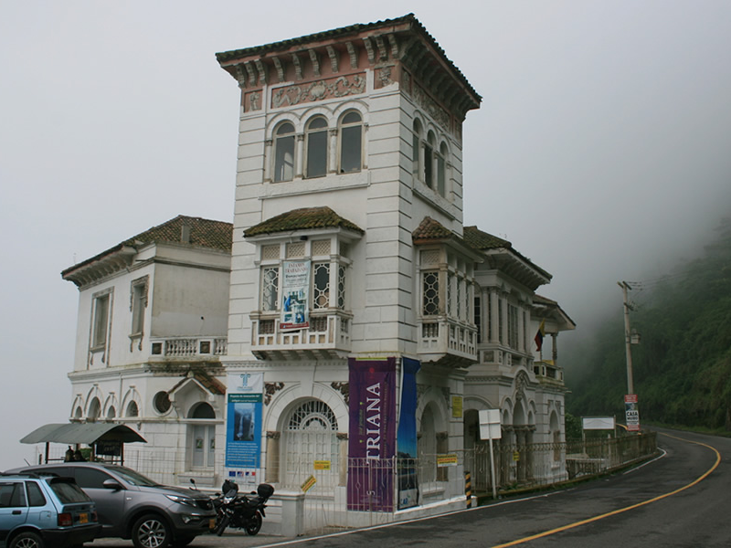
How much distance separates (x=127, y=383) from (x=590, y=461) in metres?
18.1

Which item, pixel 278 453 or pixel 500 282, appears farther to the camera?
pixel 500 282

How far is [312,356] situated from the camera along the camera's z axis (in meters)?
20.5

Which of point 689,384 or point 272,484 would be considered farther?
point 689,384

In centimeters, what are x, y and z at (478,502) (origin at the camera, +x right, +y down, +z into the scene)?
(327, 663, 2169)

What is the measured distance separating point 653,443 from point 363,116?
30586 mm

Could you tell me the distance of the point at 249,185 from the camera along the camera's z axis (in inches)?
906

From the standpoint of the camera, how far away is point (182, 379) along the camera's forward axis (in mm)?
25797

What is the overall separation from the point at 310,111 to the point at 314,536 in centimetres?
1240

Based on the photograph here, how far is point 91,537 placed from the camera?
1327cm

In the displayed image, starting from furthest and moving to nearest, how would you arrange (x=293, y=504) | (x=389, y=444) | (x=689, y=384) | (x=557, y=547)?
(x=689, y=384)
(x=389, y=444)
(x=293, y=504)
(x=557, y=547)

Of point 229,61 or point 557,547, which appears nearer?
point 557,547

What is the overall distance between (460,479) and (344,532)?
23.8 feet

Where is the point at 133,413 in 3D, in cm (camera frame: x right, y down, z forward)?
(-830, 500, 2739)

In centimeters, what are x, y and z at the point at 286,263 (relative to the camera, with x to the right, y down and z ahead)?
(-216, -29, 2074)

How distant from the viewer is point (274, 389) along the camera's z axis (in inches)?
834

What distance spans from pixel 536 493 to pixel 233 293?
39.0 ft

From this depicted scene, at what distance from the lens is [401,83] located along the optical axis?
21366mm

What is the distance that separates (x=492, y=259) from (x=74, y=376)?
18407 millimetres

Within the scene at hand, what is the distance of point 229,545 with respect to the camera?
14.8m

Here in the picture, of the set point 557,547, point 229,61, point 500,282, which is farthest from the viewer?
point 500,282

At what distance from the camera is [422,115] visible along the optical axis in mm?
22820

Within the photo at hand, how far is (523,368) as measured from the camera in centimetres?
2873
